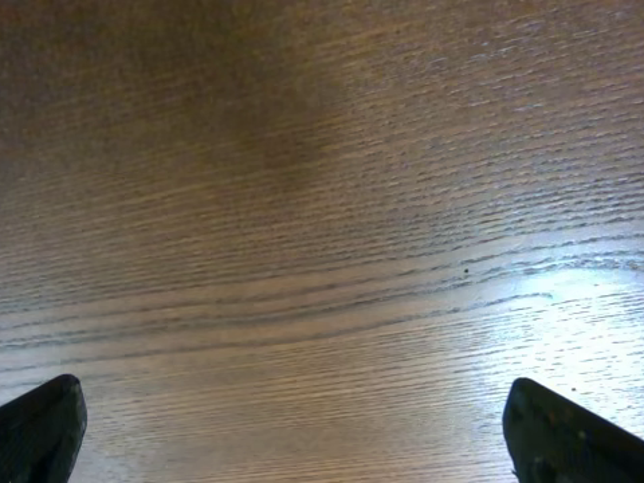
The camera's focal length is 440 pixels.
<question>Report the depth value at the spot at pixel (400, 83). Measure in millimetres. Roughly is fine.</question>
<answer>Around 145 millimetres.</answer>
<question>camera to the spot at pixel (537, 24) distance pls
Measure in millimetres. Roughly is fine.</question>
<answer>Around 139 millimetres.</answer>
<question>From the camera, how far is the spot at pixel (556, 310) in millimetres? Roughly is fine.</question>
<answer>Around 168 millimetres.</answer>
